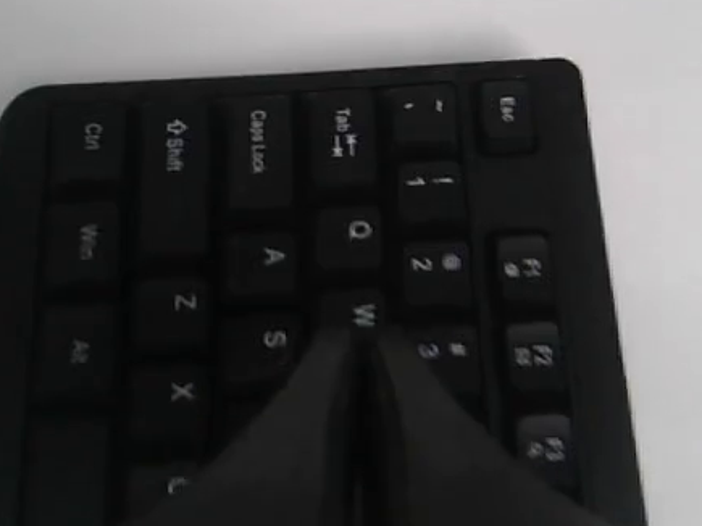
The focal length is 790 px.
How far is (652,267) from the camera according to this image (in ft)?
0.636

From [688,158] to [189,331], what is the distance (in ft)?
0.425

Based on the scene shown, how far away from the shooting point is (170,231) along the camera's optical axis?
0.566 ft

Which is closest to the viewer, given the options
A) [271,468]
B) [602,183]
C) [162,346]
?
[271,468]

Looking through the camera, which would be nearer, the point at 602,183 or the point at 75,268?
the point at 75,268

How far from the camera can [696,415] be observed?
0.610 ft

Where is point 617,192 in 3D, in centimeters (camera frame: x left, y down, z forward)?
(-6.6, -1.8, 19.8)

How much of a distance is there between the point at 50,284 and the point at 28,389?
0.072ft

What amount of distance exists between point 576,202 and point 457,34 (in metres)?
0.060

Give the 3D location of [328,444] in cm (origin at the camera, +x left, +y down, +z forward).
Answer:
(0.2, 1.8, 8.3)

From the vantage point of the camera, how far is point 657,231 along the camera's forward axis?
19.6 centimetres

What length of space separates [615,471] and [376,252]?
0.065 metres

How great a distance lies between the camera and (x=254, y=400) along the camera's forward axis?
0.547ft

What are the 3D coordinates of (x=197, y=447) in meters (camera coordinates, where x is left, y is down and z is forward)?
(0.031, 0.037, 0.164)

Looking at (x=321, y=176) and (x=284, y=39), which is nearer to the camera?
(x=321, y=176)

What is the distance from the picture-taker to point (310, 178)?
176 millimetres

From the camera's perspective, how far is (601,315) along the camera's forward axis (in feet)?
0.563

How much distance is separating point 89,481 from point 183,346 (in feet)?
0.102

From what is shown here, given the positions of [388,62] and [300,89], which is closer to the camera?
[300,89]

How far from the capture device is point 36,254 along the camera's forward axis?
0.575 feet

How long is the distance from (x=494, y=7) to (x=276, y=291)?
10.0 cm

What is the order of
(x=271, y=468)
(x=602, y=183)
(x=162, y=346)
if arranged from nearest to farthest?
(x=271, y=468), (x=162, y=346), (x=602, y=183)

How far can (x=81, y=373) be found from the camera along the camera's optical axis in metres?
0.167
